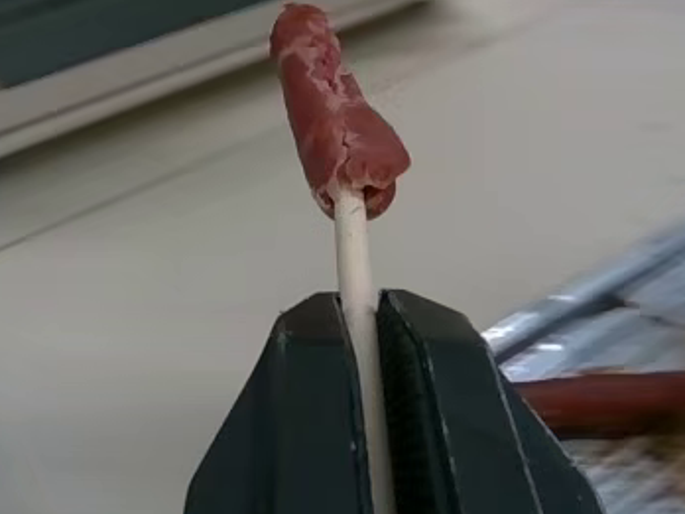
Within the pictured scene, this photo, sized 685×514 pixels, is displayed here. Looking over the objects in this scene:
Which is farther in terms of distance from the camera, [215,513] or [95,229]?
[95,229]

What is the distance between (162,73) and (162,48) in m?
0.01

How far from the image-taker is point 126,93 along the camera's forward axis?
13.88 inches

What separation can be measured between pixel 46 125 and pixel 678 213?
270 millimetres

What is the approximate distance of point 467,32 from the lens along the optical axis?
446mm

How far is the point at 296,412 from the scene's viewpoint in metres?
0.07

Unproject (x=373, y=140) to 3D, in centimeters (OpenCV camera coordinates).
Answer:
(0.4, -1.7, 11.3)

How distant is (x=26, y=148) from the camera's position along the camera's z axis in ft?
1.21

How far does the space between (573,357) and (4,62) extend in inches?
9.83

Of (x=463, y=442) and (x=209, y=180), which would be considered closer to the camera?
(x=463, y=442)

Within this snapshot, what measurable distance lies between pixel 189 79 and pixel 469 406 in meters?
0.33

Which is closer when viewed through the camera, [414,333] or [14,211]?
[414,333]

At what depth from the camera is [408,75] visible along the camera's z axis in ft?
1.36

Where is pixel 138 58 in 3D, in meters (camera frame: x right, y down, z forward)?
(-0.091, -0.089, 0.346)

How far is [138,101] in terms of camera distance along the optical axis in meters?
0.36

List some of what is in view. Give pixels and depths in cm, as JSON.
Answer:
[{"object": "wooden skewer", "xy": [353, 239], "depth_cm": 10.9}]

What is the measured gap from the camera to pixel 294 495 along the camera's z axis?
60 millimetres

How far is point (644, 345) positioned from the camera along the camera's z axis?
0.872 ft
